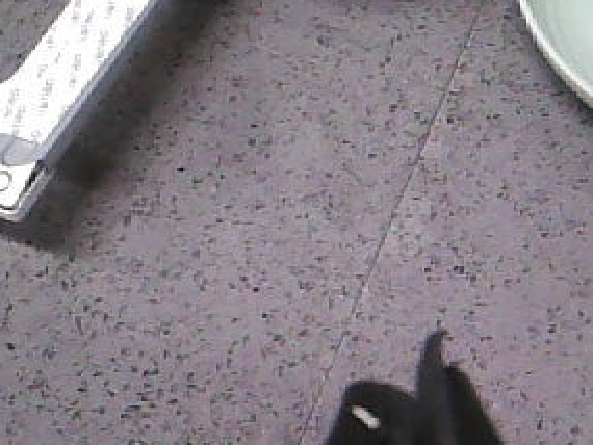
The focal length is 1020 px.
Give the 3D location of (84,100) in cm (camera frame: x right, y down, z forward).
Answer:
(-7.1, -4.1, 35.1)

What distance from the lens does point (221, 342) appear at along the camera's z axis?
33.6cm

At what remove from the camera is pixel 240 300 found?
0.34 metres

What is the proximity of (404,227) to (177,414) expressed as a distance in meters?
0.10

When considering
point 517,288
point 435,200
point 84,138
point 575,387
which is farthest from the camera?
point 84,138

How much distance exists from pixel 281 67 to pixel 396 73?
0.148 feet

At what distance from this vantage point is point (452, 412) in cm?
10.2

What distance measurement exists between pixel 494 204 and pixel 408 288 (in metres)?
0.05

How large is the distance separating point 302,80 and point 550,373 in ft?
0.49

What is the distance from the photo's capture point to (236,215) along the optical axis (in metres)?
0.36

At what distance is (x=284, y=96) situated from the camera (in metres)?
0.39

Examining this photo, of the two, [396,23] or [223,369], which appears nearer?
[223,369]

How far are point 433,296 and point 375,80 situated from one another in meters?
0.10

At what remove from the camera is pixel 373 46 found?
403 millimetres

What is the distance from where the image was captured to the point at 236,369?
33.0 centimetres

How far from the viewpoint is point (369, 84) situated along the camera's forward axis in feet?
1.29

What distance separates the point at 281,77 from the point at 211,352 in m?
0.12

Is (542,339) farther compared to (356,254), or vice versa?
(356,254)

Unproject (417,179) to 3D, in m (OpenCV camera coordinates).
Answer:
(0.044, -0.015, 0.366)

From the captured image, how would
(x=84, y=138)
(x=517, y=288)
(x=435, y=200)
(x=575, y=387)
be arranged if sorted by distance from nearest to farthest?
1. (x=575, y=387)
2. (x=517, y=288)
3. (x=435, y=200)
4. (x=84, y=138)

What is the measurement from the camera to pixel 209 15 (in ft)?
1.37

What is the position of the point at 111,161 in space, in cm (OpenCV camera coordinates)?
(-6.7, -2.3, 38.0)

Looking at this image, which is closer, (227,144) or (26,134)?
(26,134)
